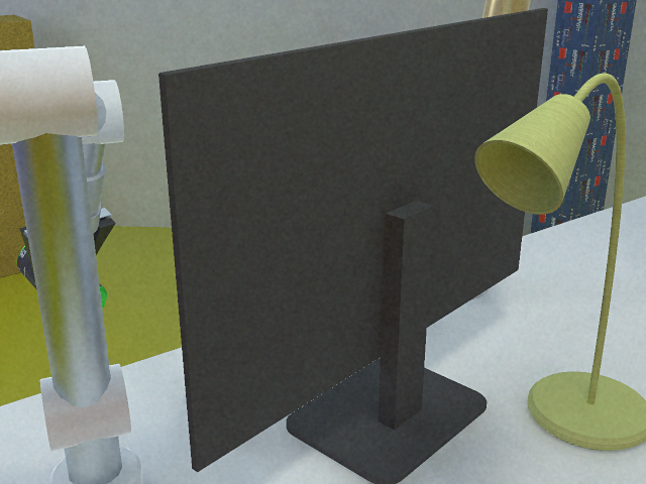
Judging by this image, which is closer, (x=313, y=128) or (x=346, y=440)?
(x=313, y=128)

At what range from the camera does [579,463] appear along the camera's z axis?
2.823 feet

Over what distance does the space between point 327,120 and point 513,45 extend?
0.337 m

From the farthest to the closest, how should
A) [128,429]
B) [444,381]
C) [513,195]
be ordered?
[444,381]
[128,429]
[513,195]

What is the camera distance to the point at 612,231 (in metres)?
0.835

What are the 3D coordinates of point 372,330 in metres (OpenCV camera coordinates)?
(0.057, 0.100, 0.856)

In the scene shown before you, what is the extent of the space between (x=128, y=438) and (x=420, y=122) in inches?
19.80

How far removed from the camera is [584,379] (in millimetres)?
984

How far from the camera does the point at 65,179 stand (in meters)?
0.619

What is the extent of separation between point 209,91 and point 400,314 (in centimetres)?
36.3

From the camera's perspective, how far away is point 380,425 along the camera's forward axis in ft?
2.982

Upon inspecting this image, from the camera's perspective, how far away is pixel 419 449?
0.868 m

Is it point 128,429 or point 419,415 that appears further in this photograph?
point 419,415

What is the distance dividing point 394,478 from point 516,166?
36.6 centimetres

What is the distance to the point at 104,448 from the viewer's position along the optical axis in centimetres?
76.3

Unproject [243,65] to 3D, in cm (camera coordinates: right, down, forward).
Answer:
(-6.4, -14.3, 60.8)

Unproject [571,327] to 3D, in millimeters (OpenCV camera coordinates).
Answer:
(377, 129, 1146)

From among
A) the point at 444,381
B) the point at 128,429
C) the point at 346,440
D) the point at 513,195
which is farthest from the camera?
the point at 444,381

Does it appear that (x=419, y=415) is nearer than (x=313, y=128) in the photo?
No

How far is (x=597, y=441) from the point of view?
87.3 cm

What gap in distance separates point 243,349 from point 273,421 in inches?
4.18

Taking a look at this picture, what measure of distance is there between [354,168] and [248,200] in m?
0.142

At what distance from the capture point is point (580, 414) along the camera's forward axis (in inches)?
36.00
